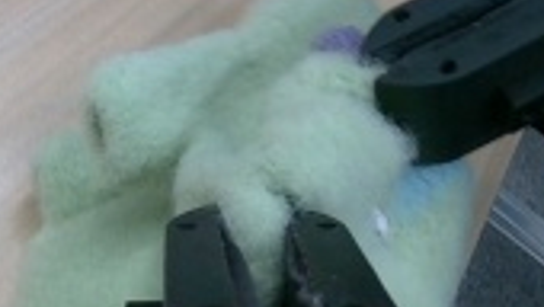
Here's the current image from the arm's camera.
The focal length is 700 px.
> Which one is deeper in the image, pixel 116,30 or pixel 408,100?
pixel 116,30
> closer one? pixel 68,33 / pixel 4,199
pixel 4,199
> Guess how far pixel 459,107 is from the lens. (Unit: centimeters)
about 11.1cm
